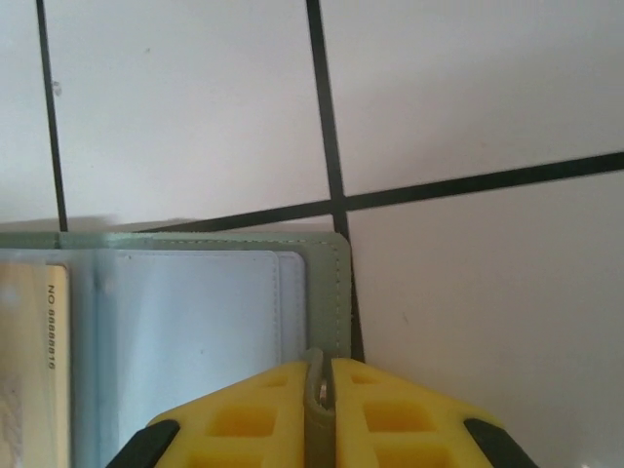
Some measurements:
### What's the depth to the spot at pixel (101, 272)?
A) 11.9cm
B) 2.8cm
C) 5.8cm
A

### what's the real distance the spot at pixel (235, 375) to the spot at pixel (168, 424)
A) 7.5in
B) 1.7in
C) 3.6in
B

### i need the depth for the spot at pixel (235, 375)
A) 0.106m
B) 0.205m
A

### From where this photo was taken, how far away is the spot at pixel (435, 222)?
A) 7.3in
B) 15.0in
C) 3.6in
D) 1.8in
C

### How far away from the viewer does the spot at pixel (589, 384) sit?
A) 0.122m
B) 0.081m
B

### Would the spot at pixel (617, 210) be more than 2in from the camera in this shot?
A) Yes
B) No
A

